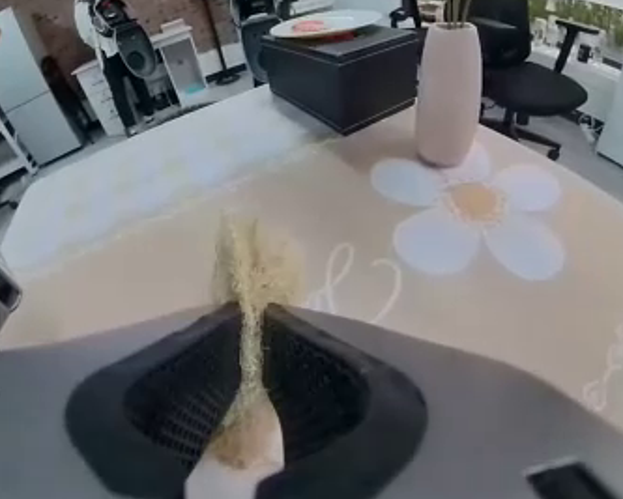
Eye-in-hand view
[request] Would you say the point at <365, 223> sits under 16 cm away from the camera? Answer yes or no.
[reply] no
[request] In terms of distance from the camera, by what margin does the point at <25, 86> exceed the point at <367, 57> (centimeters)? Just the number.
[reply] 113
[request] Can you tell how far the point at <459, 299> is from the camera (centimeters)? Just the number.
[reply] 18
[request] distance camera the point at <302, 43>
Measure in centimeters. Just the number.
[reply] 27
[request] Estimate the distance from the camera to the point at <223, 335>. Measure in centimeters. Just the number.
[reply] 10
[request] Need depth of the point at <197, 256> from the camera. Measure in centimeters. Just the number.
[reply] 22
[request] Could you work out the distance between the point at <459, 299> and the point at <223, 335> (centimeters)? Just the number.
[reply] 15
